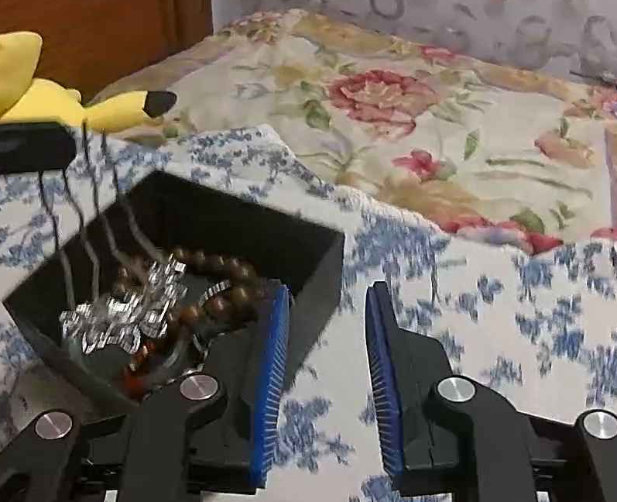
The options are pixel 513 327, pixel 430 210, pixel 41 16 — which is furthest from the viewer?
pixel 41 16

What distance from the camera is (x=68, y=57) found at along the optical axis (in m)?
0.968

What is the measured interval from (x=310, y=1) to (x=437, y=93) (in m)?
1.225

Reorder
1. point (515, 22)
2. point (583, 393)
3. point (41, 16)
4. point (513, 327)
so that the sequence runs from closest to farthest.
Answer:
point (583, 393), point (513, 327), point (41, 16), point (515, 22)

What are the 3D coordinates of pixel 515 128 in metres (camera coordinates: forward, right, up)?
(0.975, 0.467, 0.263)

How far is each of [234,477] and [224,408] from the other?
0.046 feet

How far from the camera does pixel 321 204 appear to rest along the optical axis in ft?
1.117

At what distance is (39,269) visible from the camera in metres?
0.219

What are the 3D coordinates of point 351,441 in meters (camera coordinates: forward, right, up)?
(0.217, 0.020, -0.092)

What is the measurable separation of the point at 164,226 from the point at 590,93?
1241 millimetres

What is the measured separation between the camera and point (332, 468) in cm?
20.7

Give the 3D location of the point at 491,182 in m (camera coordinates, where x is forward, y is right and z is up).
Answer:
(0.828, 0.336, 0.120)

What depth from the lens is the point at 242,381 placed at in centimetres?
8.6

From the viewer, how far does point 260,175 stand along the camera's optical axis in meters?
0.726

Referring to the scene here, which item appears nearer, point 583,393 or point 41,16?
point 583,393

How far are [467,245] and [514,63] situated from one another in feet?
6.131

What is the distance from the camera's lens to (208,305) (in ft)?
0.797

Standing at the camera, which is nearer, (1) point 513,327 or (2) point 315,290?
(2) point 315,290

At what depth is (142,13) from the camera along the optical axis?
114.2 centimetres

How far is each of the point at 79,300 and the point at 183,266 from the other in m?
0.069

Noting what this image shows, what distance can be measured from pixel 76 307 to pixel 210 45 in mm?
1161

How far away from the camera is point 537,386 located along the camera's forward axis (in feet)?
0.751

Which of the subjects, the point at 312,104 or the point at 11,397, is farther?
the point at 312,104
